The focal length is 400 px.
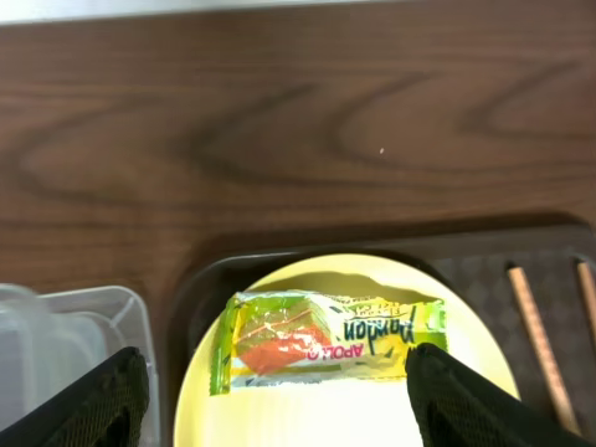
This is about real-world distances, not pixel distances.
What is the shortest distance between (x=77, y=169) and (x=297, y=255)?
0.146 m

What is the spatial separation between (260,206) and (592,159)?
238 millimetres

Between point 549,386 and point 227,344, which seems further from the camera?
point 549,386

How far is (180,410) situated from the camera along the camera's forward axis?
0.655ft

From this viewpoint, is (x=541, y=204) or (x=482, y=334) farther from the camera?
(x=541, y=204)

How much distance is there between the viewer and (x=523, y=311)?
25.7cm

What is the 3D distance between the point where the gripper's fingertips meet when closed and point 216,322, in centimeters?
12.4

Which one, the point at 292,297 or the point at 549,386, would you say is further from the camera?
the point at 549,386

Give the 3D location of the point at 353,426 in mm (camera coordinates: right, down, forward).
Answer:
(31, 115, 230)

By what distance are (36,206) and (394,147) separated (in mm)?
230

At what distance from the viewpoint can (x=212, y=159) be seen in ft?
0.838

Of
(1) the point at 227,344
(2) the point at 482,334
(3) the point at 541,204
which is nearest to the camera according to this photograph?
(1) the point at 227,344

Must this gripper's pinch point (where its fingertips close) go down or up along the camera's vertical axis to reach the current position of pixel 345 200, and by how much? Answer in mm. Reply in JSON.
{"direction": "up", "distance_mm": 49}

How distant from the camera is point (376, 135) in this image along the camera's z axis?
0.904 feet

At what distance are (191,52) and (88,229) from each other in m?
0.136

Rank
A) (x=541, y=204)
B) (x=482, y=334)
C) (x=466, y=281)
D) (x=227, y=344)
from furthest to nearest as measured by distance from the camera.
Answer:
1. (x=541, y=204)
2. (x=466, y=281)
3. (x=482, y=334)
4. (x=227, y=344)

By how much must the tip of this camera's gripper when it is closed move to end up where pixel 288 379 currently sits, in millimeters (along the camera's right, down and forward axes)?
(1, 50, 121)

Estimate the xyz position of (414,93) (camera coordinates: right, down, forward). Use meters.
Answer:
(0.081, -0.091, 0.287)

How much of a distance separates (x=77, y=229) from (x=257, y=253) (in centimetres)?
10.9

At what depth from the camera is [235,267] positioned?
9.41 inches

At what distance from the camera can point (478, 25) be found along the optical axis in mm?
308

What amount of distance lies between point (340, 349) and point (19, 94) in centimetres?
25.5

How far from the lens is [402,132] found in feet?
0.915

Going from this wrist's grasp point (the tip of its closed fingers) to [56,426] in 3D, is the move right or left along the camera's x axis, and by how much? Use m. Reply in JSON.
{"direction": "left", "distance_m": 0.031}

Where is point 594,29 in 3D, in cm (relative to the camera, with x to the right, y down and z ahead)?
(22.7, -15.0, 32.2)

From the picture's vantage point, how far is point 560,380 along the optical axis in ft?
0.817

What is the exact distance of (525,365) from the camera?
0.252m
